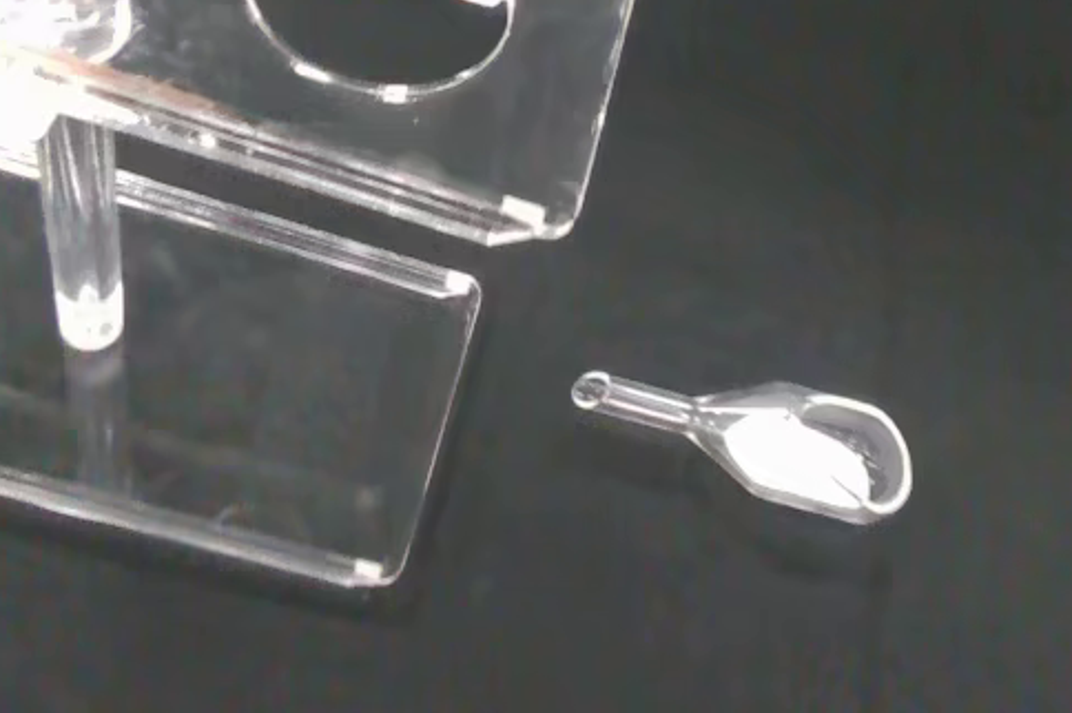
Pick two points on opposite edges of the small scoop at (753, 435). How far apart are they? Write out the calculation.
Real size ≈ 10.7 cm
Edge pixels: (575, 389), (911, 477)
Size in the image = √((911 - 575)² + (477 - 389)²) = 347 px
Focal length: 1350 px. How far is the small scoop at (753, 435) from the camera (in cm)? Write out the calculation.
Depth = focal length · real size / size in the image = 1350 · 10.7 / 347 = 41.6 cm
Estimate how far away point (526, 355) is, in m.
0.411
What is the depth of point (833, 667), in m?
0.391
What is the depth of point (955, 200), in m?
0.495
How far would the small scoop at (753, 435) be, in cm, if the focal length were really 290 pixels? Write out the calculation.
Depth = focal length · real size / size in the image = 290 · 10.7 / 347 = 8.9 cm
